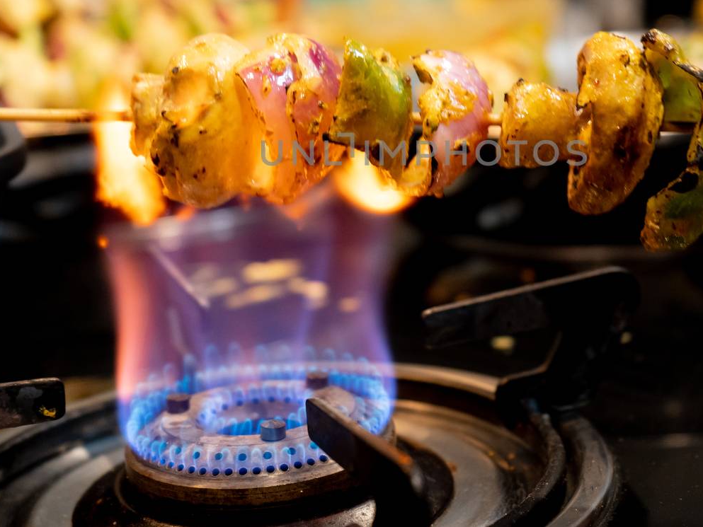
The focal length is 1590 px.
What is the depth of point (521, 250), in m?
0.674
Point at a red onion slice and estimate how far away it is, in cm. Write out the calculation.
Pixel: (291, 113)
Edge pixels: (289, 201), (291, 35)
Size in the image = sqrt((291 - 289)^2 + (201 - 35)^2) = 166 px
Real size ≈ 4.6 cm
Depth = focal length * real size / size in the image = 1590 * 4.6 / 166 = 44.1 cm
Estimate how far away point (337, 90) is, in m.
0.439
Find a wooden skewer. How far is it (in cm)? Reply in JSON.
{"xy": [122, 114], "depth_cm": 44.6}
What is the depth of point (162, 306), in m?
0.545
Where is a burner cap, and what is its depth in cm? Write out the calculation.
Pixel: (248, 434)
Edge pixels: (126, 459), (389, 402)
Size in the image = sqrt((389 - 126)^2 + (459 - 402)^2) = 269 px
Real size ≈ 7.6 cm
Depth = focal length * real size / size in the image = 1590 * 7.6 / 269 = 44.9 cm
